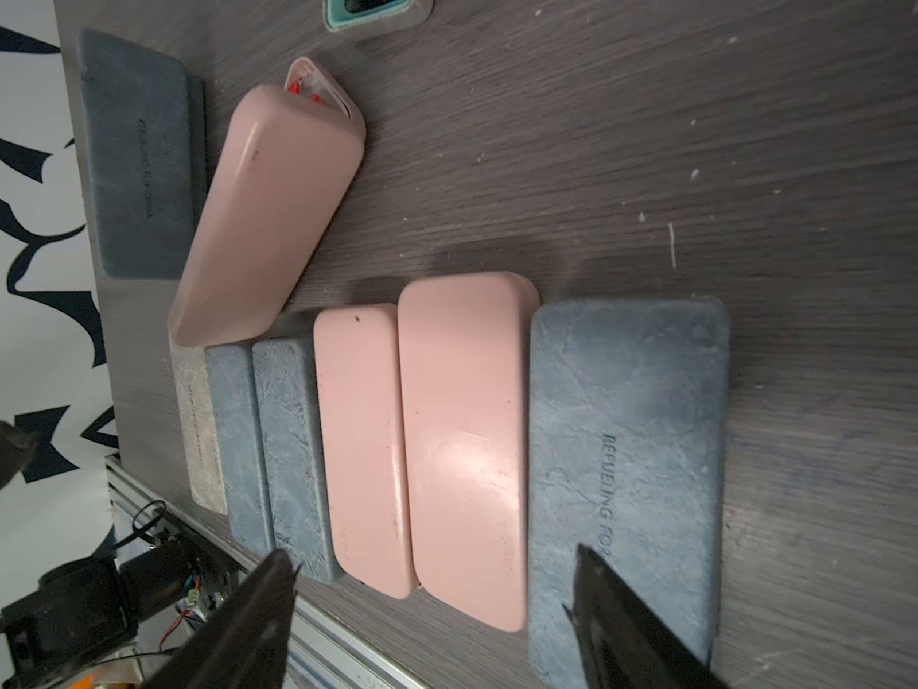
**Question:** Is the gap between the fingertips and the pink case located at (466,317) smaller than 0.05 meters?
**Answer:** No.

